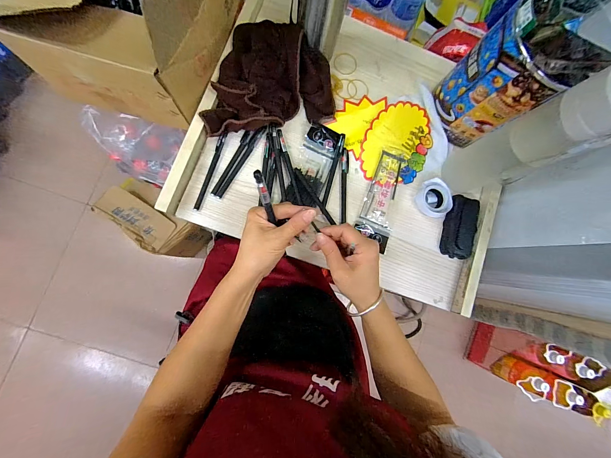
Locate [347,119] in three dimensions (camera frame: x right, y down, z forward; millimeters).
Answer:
(74, -192, 472)

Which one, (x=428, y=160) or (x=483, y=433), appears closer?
(x=428, y=160)

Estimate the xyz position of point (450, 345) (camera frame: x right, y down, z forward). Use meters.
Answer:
(0.622, 0.500, 1.148)

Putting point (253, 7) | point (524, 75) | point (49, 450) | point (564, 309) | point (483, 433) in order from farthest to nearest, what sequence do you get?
point (483, 433)
point (49, 450)
point (564, 309)
point (253, 7)
point (524, 75)

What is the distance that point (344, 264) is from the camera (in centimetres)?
34.1

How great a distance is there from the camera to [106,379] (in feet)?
3.127

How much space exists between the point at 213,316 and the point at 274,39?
1.324 ft

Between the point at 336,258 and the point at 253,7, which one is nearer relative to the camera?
the point at 336,258

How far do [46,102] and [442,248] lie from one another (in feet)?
4.584

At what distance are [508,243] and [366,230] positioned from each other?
0.987ft

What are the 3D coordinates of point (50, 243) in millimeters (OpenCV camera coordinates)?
(-934, 54, 984)

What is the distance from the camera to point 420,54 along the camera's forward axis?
505 mm

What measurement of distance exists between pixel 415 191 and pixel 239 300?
1.146 feet

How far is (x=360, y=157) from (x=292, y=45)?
0.666ft

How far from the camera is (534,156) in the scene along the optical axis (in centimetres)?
32.4

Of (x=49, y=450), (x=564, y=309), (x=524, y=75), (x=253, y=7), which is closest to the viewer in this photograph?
(x=524, y=75)

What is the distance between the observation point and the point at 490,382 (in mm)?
1079

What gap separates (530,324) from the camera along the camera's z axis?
23.92 inches

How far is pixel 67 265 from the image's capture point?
3.294ft

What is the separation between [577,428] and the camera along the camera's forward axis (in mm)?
903

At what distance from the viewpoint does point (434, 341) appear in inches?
46.13

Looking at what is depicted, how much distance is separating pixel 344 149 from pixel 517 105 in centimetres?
24.0

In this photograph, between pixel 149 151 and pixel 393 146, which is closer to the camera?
pixel 393 146
